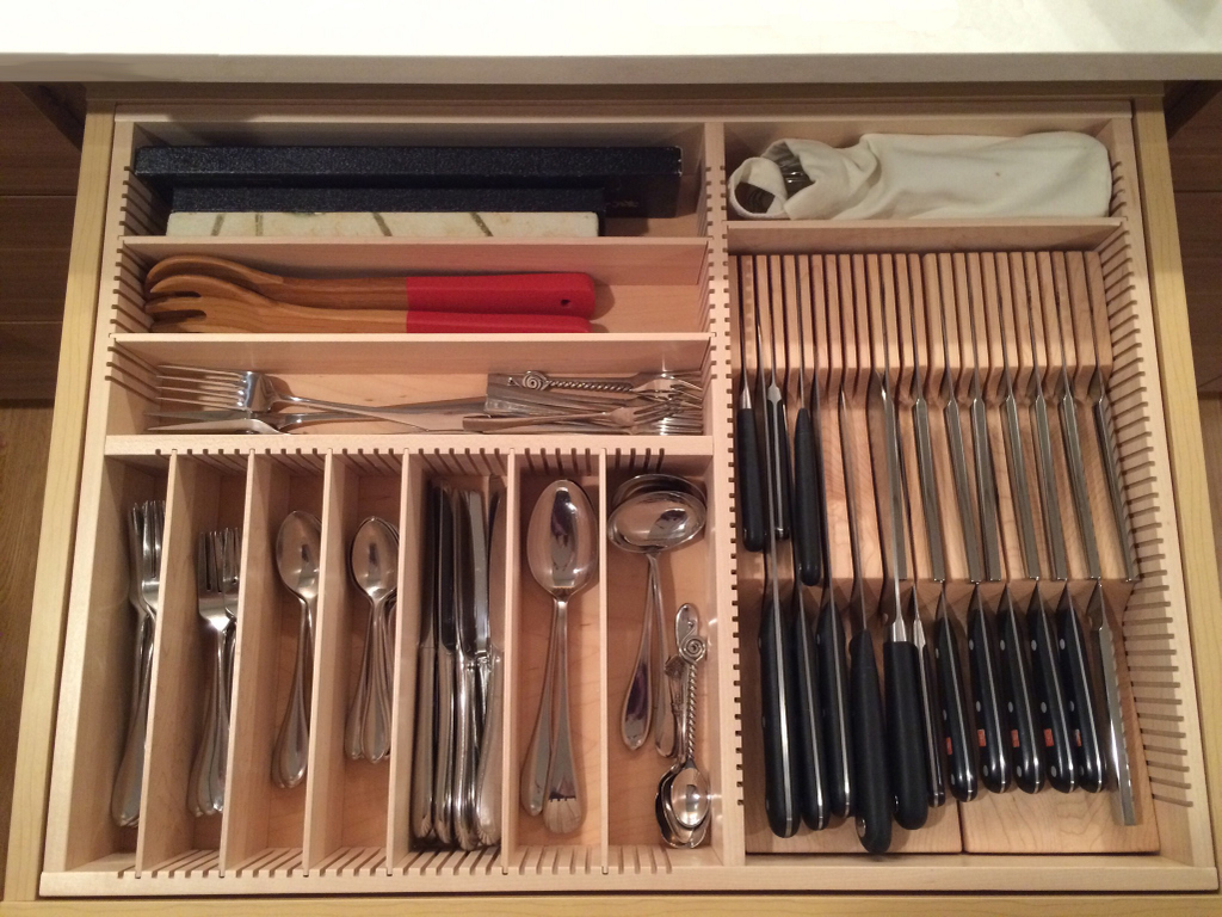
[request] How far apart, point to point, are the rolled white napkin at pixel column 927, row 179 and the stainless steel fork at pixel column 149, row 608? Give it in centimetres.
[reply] About 56.8 centimetres.
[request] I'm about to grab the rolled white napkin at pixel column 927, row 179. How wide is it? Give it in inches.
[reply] About 2.0 inches.
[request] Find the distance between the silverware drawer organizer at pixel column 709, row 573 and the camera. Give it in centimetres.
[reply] About 72.7 centimetres.
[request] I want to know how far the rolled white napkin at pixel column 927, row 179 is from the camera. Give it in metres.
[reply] About 0.748 metres.
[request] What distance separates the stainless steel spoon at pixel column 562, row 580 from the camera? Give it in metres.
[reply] About 0.757 metres.
